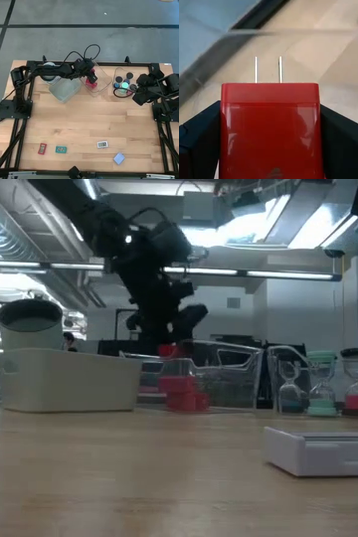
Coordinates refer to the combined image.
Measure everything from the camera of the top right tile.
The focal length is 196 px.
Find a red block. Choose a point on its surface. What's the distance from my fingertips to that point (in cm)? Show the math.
Where the fingertips would meet: pixel (266, 109), depth ~ 11.0 cm
Red block: pixel (268, 123), depth ~ 8.3 cm
Ahead = object depth - fingertip depth = 8.3 - 11.0 = -2.7 cm
Right of the fingertips ~ -0.1 cm
Down from the fingertips ~ 0.1 cm
Straight-line distance = sqrt(ahead**2 + right**2 + down**2) = sqrt((-2.7)**2 + (-0.1)**2 + 0.1**2) = 2.7 cm
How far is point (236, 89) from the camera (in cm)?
8.8
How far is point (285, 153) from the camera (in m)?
0.081
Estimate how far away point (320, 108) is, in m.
0.095
